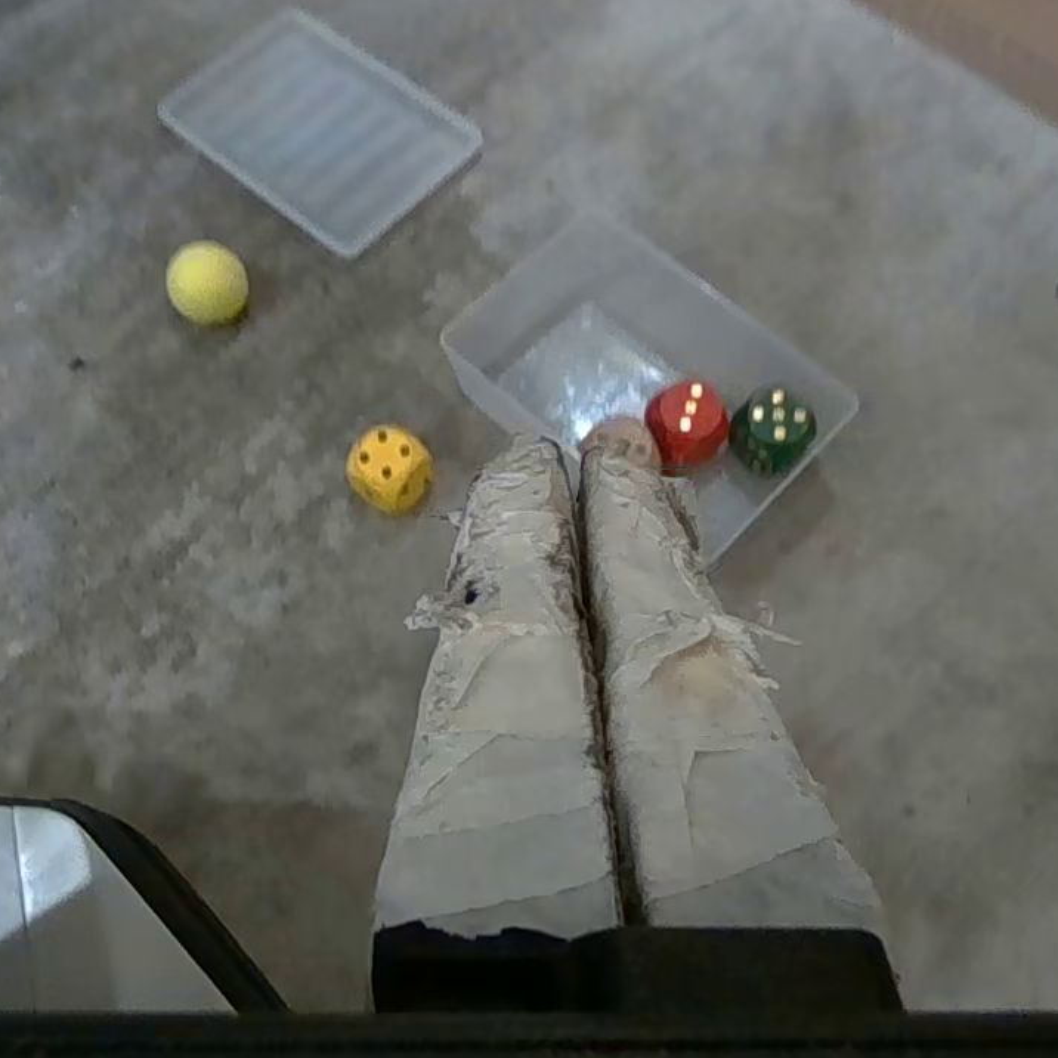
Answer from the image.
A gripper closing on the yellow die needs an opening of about 64 millimetres.
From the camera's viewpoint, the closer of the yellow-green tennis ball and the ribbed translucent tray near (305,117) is the yellow-green tennis ball.
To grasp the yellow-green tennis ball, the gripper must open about 66 millimetres.
